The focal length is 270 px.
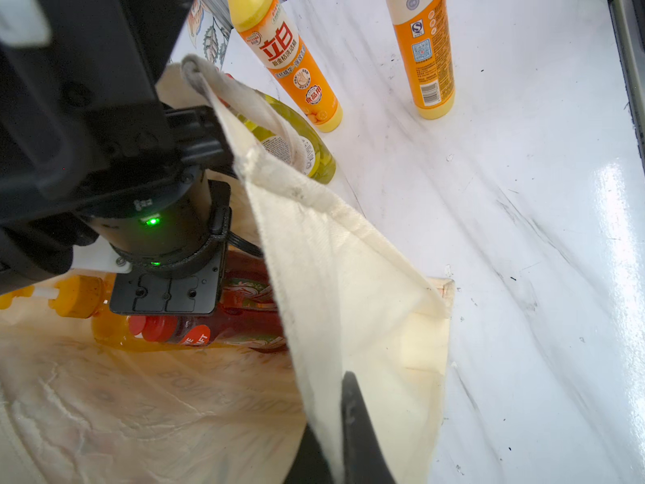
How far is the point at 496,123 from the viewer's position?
0.321 metres

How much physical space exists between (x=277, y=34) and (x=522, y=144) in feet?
1.005

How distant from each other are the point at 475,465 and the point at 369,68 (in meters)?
0.516

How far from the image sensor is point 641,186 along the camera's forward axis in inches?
9.42

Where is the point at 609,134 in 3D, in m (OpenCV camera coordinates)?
(0.301, -0.106, 0.261)

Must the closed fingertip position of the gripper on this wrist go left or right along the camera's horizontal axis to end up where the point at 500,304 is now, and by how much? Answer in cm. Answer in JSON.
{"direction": "right", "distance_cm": 18.1}

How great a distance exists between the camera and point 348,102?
0.451 meters

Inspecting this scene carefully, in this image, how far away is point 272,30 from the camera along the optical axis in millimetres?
300

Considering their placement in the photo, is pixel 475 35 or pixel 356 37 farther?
pixel 356 37

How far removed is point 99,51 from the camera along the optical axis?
0.071 meters

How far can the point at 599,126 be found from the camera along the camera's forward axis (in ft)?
0.877

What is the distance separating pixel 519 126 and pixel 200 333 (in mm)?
403

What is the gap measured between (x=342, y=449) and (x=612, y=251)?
324 mm

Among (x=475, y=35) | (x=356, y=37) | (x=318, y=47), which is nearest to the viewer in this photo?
(x=475, y=35)

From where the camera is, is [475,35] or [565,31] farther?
[475,35]

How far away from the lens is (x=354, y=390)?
0.276 feet

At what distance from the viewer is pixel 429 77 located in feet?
0.985

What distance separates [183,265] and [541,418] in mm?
326

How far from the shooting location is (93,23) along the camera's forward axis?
0.066 meters

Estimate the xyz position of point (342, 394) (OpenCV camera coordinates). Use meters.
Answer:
(0.006, 0.043, 0.082)

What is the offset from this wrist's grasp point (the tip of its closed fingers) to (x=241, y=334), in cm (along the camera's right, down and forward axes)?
(-8.6, 3.8, 18.1)

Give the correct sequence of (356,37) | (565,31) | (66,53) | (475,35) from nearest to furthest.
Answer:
(66,53) < (565,31) < (475,35) < (356,37)

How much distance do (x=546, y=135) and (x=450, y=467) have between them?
348 mm

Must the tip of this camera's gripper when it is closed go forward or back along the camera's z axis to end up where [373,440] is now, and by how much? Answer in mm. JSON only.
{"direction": "back", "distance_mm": 30}

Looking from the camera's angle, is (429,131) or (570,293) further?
(429,131)

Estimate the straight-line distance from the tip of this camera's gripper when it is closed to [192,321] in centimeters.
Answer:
19.2

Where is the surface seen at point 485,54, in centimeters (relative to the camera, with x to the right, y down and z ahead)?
(22.4, -24.0, 35.0)
